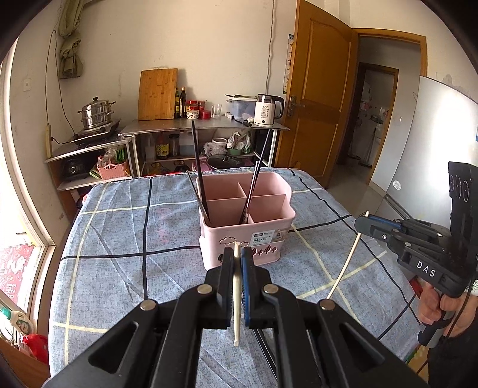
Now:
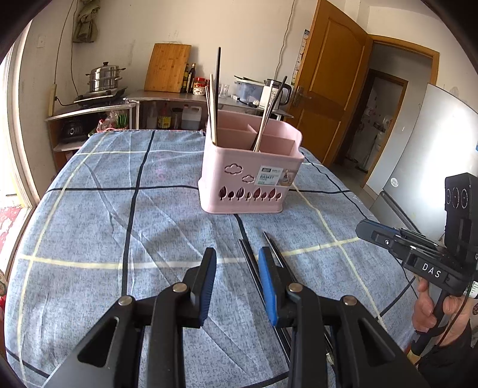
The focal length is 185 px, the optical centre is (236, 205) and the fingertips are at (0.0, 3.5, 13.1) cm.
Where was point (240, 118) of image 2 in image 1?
[229, 178]
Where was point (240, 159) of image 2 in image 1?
[231, 233]
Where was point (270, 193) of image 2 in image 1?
[266, 249]
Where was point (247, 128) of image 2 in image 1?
[238, 189]
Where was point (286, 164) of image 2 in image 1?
[277, 226]
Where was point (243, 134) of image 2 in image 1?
[233, 201]
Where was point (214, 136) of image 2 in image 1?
[204, 210]
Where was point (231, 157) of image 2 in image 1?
[223, 233]
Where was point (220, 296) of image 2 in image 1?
[227, 348]
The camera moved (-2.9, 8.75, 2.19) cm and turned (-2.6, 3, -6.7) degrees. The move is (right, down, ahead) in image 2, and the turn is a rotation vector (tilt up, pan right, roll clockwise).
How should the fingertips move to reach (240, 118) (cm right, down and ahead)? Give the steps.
Same point in image 1: (229, 178)
Lens distortion: too large to triangulate
Depth by eye: about 29.0 cm
Right of the camera: about 0.6 cm
Down from the camera: about -14.8 cm
Offset = (right, down, depth) - fingertips = (0.6, -14.8, 29.0) - (0.0, 3.5, 13.1) = (0.6, -18.3, 15.9) cm
Between the fingers? no
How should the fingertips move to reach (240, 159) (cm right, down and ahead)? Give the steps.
Same point in image 1: (231, 233)
Lens distortion: small
Without the rotation = (231, 233) rotated by (2.6, -3, 6.7) degrees = (219, 223)
Shift in y = 223 - 159 = 64 px
Pixels from centre = 223 - 205 = 18 px
Depth = (focal length * move down - pixels from centre * move ahead) / shift = (185 * 8.75 - 18 * 2.19) / 64 = (1618.75 - 39.42) / 64 = 1579.33 / 64 = 24.7 cm
Right of the camera: about 0.5 cm
Down from the camera: about -6.3 cm
Offset = (right, down, depth) - fingertips = (0.5, -6.3, 24.7) - (0.0, 3.5, 13.1) = (0.5, -9.8, 11.6) cm
Between the fingers? no
